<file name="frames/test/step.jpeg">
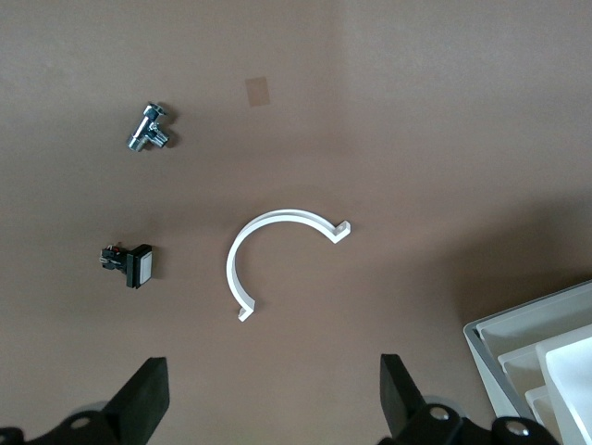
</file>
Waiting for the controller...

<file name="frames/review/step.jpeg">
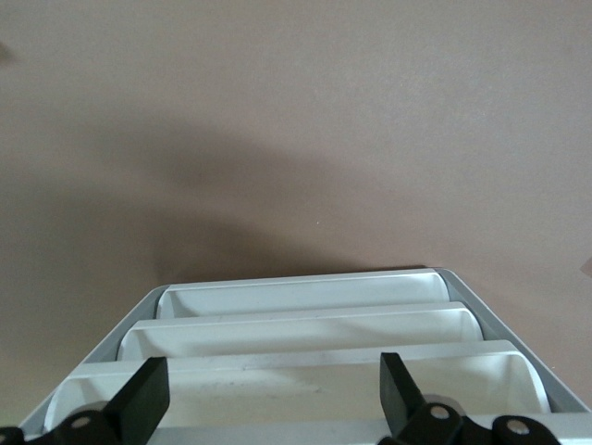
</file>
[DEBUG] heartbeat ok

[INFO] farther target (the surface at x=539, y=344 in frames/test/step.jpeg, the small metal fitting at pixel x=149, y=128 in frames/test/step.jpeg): the small metal fitting at pixel x=149, y=128 in frames/test/step.jpeg
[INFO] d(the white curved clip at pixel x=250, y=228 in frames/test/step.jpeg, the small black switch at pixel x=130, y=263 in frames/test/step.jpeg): 16 centimetres
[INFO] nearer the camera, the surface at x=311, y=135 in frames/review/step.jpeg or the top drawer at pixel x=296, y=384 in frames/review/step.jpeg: the top drawer at pixel x=296, y=384 in frames/review/step.jpeg
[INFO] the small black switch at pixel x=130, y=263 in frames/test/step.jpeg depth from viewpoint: 45 centimetres
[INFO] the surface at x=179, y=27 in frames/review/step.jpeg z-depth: 28 centimetres
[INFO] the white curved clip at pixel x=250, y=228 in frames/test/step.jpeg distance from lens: 45 centimetres
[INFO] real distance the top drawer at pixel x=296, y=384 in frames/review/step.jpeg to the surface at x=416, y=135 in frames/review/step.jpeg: 22 centimetres
